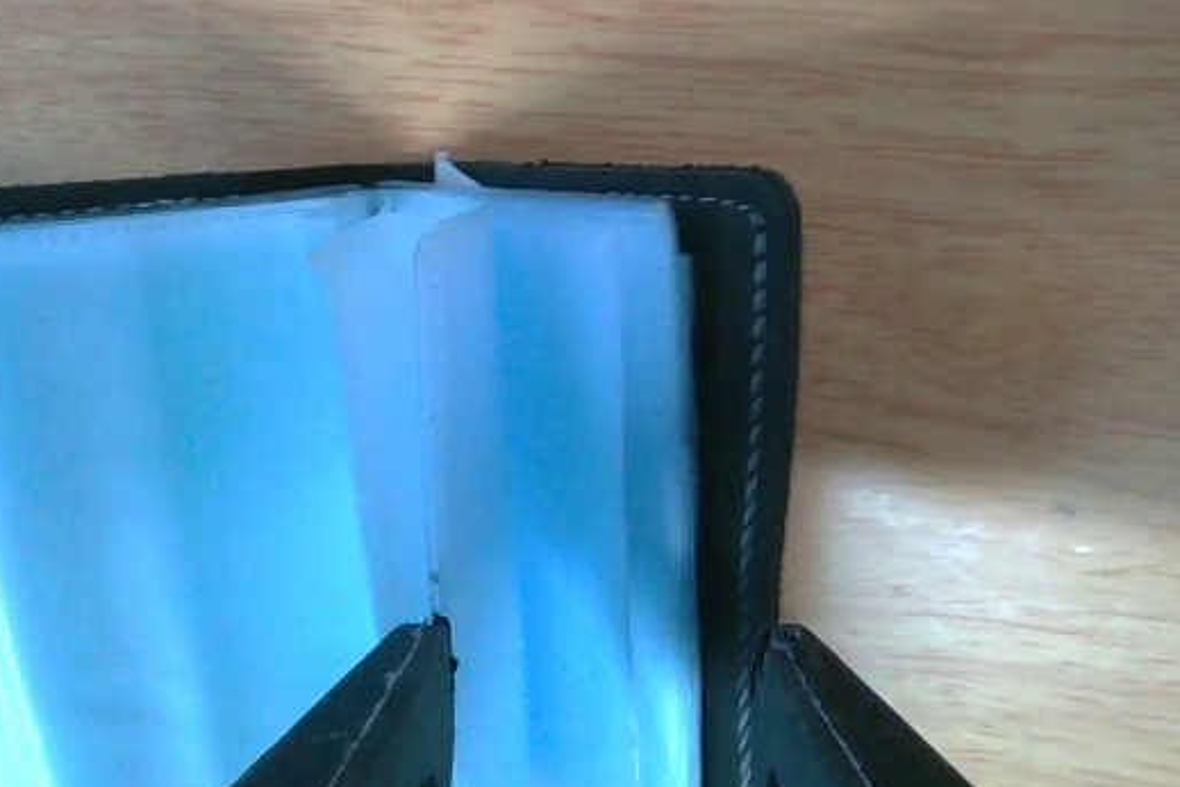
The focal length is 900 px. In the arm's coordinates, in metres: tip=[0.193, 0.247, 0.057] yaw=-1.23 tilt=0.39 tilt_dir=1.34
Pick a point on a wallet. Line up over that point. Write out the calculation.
Wallet: at (333, 508)
Spot straight below the gripper: (647, 597)
Offset right in the picture ≈ -0.045 m
Offset up in the picture ≈ 0.005 m
Picture right, in the arm's axes = (cos(yaw), sin(yaw)) = (cos(-1.23), sin(-1.23)) = (0.334, -0.942)
Picture up, in the arm's axes = (-sin(yaw), cos(yaw)) = (0.942, 0.334)
Move = offset right · picture right + offset up · picture up = -0.045 · (0.334, -0.942) + 0.005 · (0.942, 0.334) = (-0.010, 0.044) m
Target = tip + move = (0.193, 0.247) + (-0.010, 0.044) = (0.183, 0.291) m
Length of the move = √((-0.010)² + 0.044²) = 0.045 m
Lined up to begin with (within 0.02 m)? 0.045 ≥ 0.02, so no
